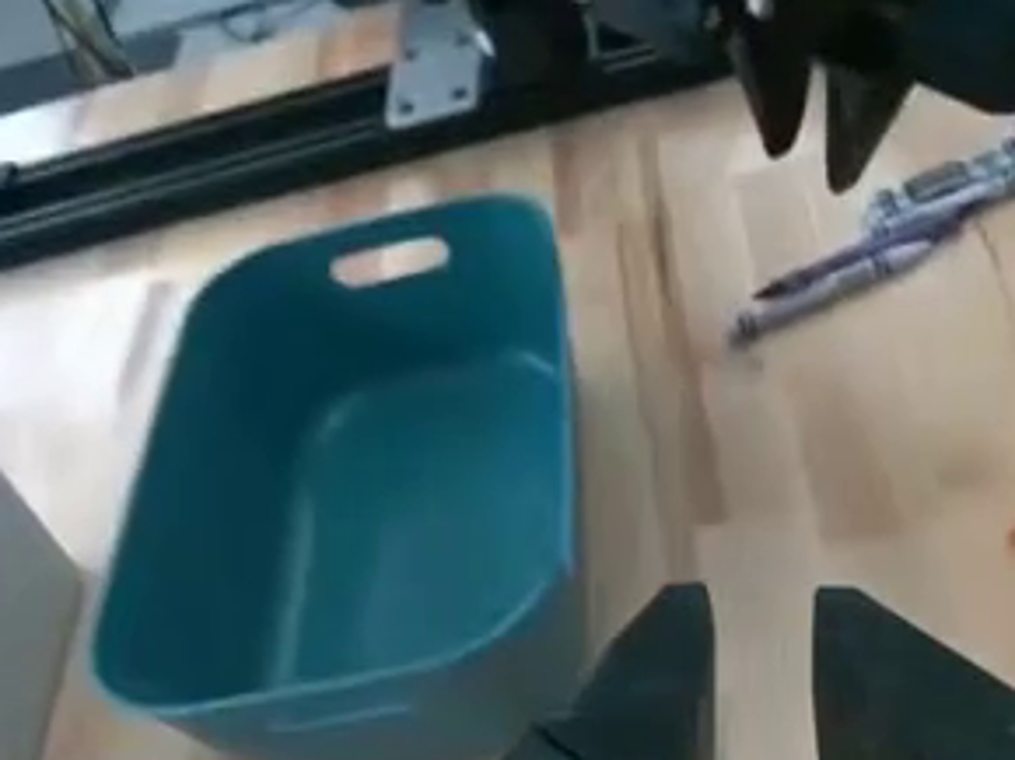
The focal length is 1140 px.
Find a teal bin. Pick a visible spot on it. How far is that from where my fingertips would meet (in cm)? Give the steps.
Where the fingertips would meet: at (766, 636), depth ≈ 11.0 cm
Teal bin: at (344, 590), depth ≈ 42.0 cm
Forward = object depth − fingertip depth = 42.0 − 11.0 = 31.0 cm
Right of the fingertips ≈ -12.7 cm
Down from the fingertips ≈ 3.7 cm
Straight-line distance = √(forward² + right² + down²) = √(31.0² + (-12.7)² + 3.7²) = 33.7 cm
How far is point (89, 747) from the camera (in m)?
0.406
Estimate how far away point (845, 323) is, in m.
0.459
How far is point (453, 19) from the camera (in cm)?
64.3
